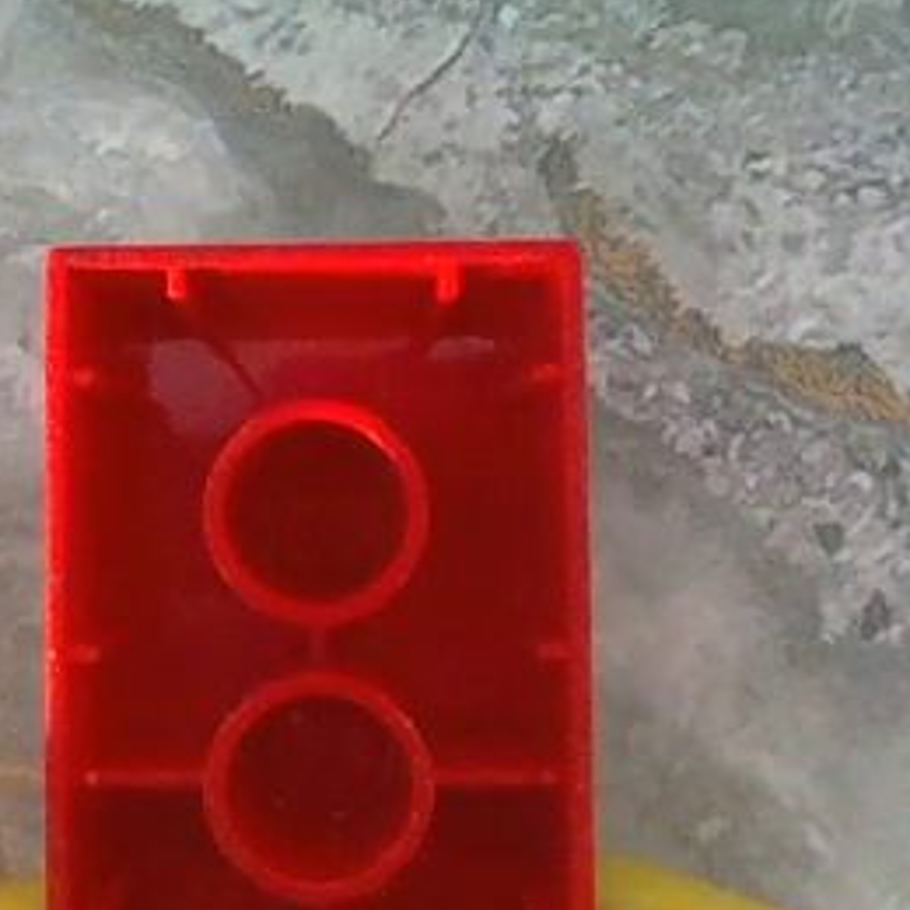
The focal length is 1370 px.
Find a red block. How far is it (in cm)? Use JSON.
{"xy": [323, 673], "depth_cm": 7.6}
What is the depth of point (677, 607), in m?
0.102
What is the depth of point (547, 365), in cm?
7.8
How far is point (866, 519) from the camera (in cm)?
10.2
